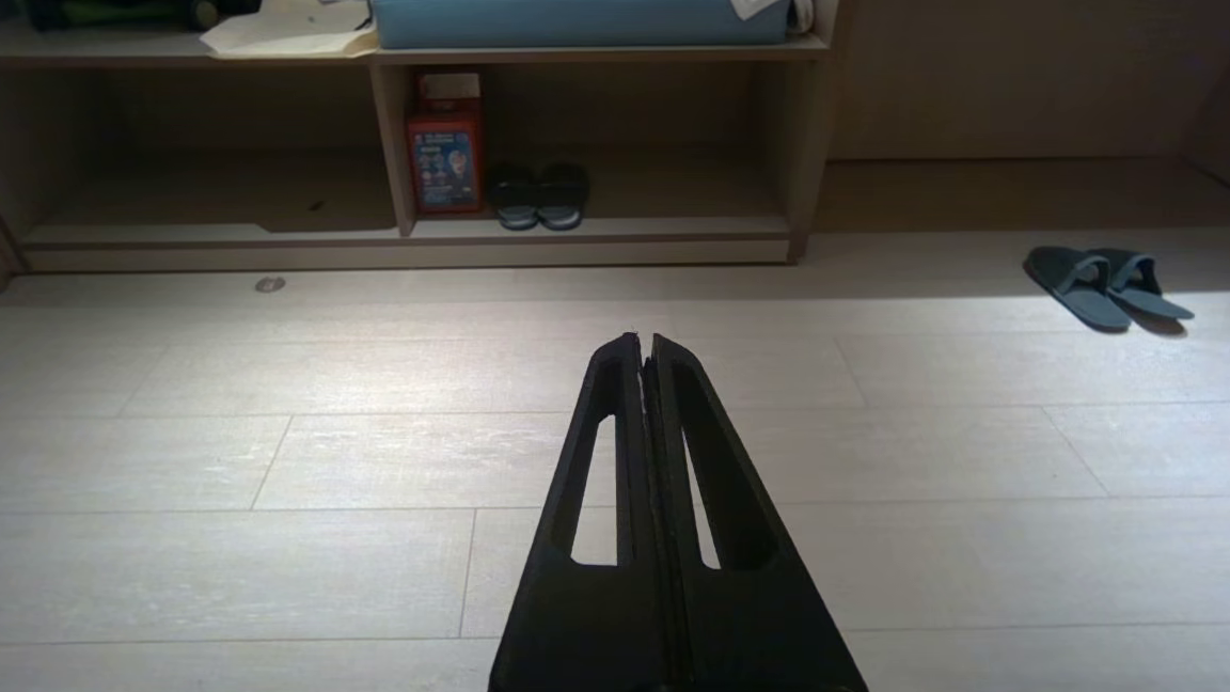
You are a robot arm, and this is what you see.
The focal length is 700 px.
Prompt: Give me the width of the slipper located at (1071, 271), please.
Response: about 0.12 m

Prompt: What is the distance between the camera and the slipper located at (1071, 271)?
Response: about 1.35 m

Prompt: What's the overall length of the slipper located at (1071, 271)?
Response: about 0.22 m

